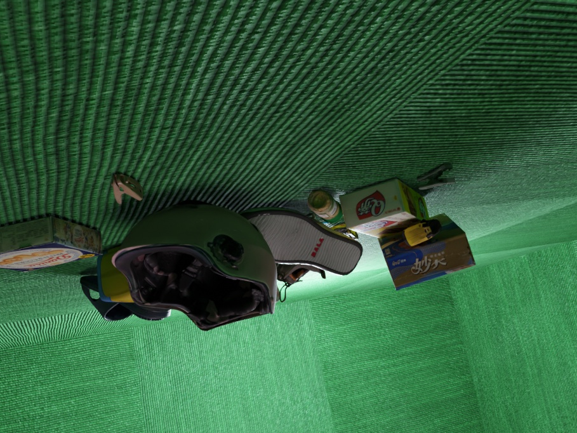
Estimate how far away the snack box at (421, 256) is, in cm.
115.8
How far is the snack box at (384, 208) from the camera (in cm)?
108.2
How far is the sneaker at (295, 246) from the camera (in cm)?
106.0
